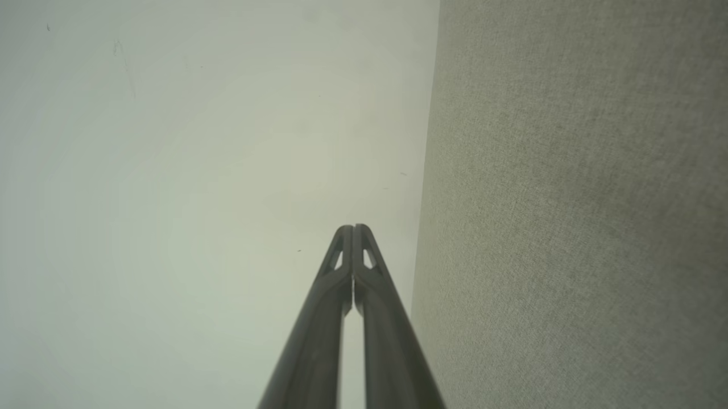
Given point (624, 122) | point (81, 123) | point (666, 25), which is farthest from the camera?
point (81, 123)

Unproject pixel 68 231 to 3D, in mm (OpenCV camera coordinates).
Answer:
(-469, 10, 416)

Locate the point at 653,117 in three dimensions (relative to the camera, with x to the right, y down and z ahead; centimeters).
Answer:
(12.2, -4.5, 11.2)

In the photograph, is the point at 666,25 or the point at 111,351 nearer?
the point at 666,25

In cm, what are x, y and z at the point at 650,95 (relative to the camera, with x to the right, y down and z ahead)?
(12.2, -5.5, 11.2)

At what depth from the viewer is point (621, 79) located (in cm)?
12.4

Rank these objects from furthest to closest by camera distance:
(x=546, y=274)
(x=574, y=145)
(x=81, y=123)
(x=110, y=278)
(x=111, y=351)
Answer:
(x=111, y=351) > (x=110, y=278) > (x=81, y=123) > (x=546, y=274) > (x=574, y=145)

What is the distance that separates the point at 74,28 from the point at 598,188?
1.951ft

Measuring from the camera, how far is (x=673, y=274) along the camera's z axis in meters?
0.108

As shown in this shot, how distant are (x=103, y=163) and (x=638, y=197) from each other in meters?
0.564

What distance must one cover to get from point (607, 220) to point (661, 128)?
0.152 ft

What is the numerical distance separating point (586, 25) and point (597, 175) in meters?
0.080

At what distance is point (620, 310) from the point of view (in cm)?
13.1

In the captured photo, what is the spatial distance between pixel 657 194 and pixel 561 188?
5.1 cm

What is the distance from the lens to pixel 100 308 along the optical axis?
1.502 ft

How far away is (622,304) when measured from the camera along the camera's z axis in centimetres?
13.0

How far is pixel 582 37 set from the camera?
0.143 meters

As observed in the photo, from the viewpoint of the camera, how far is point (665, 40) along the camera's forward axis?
0.104m

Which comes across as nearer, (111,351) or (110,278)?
(110,278)

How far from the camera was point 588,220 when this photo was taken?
0.481ft

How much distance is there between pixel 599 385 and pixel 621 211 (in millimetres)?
95

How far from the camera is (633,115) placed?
12.0cm

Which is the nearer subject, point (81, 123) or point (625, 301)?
point (625, 301)
